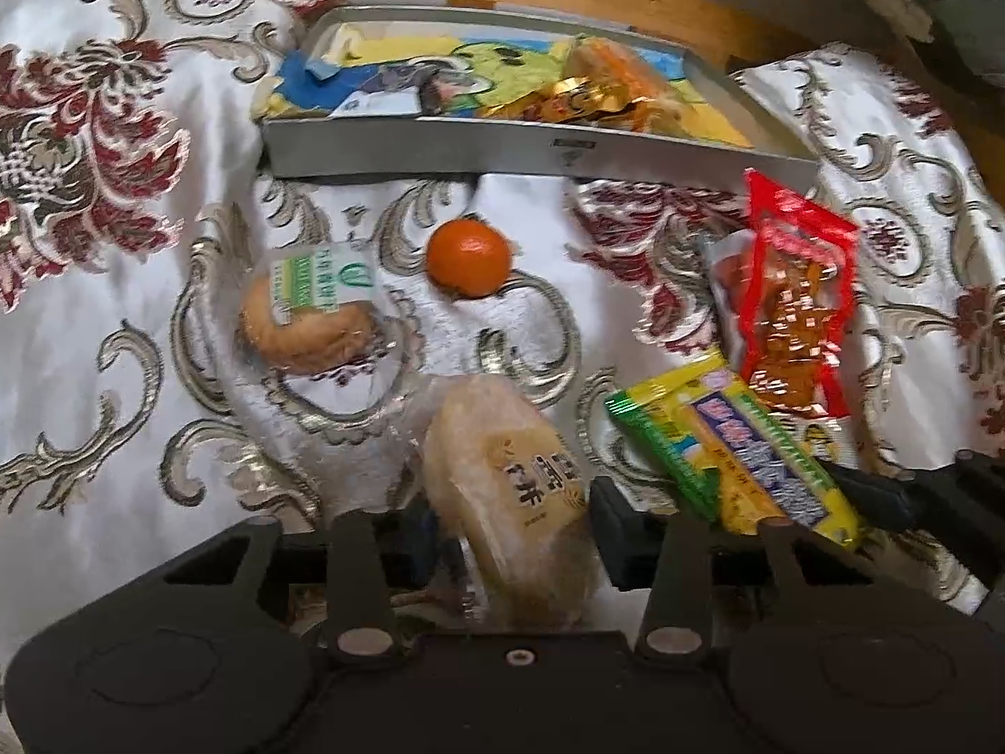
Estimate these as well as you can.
<question>how far and which way, in camera directions (left/right, up/down, forward/back), is the small wrapped biscuit at <310, 318> from the red pouch at <793, 300>? I need it in meters. Use signs: + is left and up and forward. Answer in JSON.</question>
<answer>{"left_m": 0.212, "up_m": -0.016, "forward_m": -0.066}</answer>
<question>The tangerine at <469, 258> wider than 0.07 metres? Answer in JSON.</question>
<answer>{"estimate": false}</answer>
<question>Which way in the image, up or down, should the robot move the small wrapped biscuit at <310, 318> to put it at the slanted pack at <726, 455>? Answer in JSON.</question>
<answer>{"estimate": "down"}</answer>
<question>If the slanted pack at <726, 455> were picked up and set down at the small wrapped biscuit at <310, 318>, which way would it have moved across the image: left or right? Answer in JSON.</question>
<answer>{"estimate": "left"}</answer>
<question>To head to the red pouch at <793, 300>, should the grey tray at <514, 156> move down or up in the image? Answer in JSON.</question>
<answer>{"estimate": "down"}</answer>
<question>Relative to the camera, is the grey tray at <514, 156> closer or farther than the small wrapped biscuit at <310, 318>? Answer in JSON.</question>
<answer>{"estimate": "farther"}</answer>
<question>Toward the tangerine at <469, 258>, how far does the slanted pack at <726, 455> need to go in each camera direction: left/right, up/down, forward/back? I need it in meters. Positive means left and up and forward. Answer in JSON.</question>
<answer>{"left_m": 0.097, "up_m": 0.077, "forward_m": 0.025}</answer>
<question>Which horizontal direction does the small wrapped biscuit at <310, 318> take toward the grey tray at <514, 156> in this image, right or left? Answer in JSON.</question>
<answer>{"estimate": "right"}</answer>
